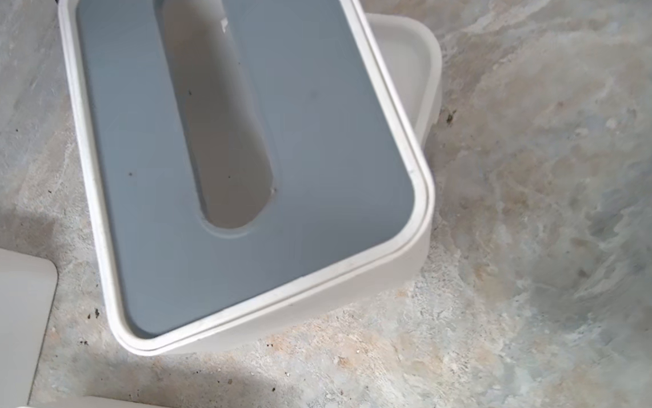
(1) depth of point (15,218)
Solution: 0.381m
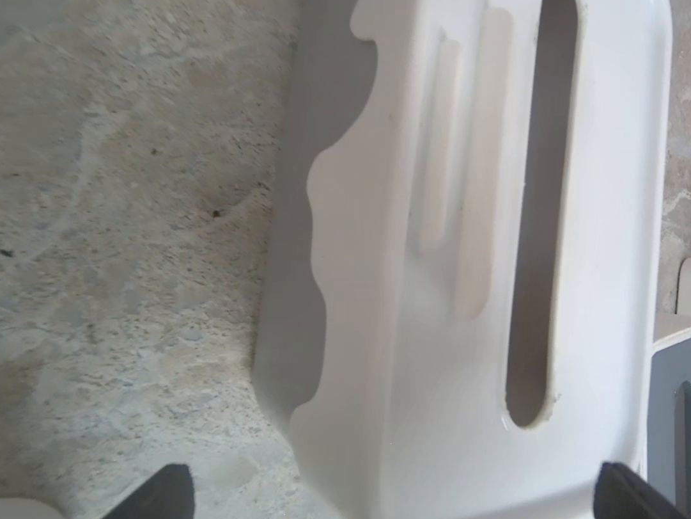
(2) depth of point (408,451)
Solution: 0.097m
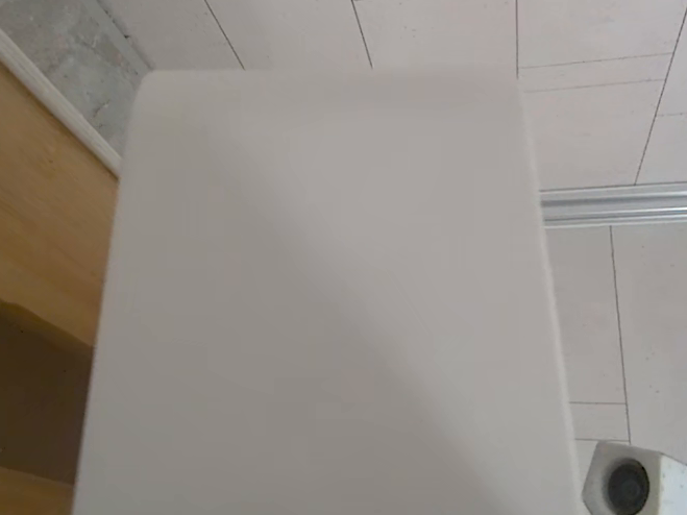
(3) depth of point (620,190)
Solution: 0.838m
